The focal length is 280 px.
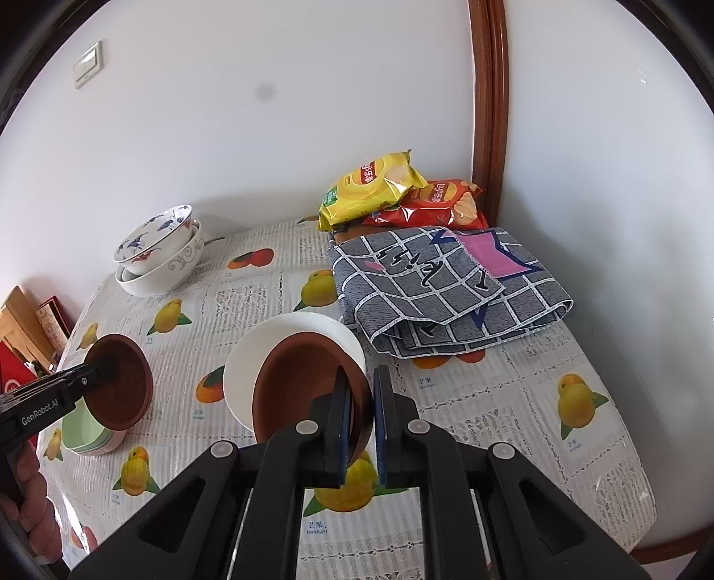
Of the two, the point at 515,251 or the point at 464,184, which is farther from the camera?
the point at 464,184

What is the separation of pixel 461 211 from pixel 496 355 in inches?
8.84

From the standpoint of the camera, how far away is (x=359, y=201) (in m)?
0.407

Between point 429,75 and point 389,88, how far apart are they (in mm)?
91

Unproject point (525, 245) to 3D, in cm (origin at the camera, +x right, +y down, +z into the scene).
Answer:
(34.4, -12.5, 50.0)

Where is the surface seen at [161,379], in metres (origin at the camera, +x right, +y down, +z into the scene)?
(-0.260, 0.097, 0.276)

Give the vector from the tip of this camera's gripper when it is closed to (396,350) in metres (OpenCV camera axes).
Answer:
(0.032, 0.008, 0.133)

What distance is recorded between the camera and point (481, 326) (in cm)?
28.0

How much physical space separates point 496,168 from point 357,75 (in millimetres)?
349

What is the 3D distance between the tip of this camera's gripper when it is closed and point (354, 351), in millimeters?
100

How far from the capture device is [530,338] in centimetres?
28.3

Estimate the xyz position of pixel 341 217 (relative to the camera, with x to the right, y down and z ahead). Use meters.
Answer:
(-0.035, -0.141, 0.428)

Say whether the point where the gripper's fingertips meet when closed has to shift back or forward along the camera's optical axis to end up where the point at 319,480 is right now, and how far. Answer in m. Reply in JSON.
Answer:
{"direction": "back", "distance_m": 0.067}

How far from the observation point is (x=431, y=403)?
0.245m

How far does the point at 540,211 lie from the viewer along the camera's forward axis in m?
0.426

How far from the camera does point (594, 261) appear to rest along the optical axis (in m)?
0.326

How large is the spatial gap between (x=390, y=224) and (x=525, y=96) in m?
0.383

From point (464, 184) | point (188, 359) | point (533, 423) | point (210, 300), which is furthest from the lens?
point (464, 184)

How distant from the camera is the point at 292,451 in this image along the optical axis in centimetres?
6.4

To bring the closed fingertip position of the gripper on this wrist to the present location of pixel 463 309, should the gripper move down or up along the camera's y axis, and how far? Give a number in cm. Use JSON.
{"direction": "up", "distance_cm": 3.1}

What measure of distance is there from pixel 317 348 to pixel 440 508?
0.087 metres

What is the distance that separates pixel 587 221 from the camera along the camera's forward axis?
1.046 ft

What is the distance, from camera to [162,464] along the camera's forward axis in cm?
19.9

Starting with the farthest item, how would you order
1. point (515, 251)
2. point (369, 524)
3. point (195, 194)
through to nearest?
point (195, 194) → point (515, 251) → point (369, 524)

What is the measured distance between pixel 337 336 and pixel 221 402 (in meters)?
0.153

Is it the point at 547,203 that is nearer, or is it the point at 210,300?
the point at 210,300

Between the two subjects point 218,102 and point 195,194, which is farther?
point 195,194
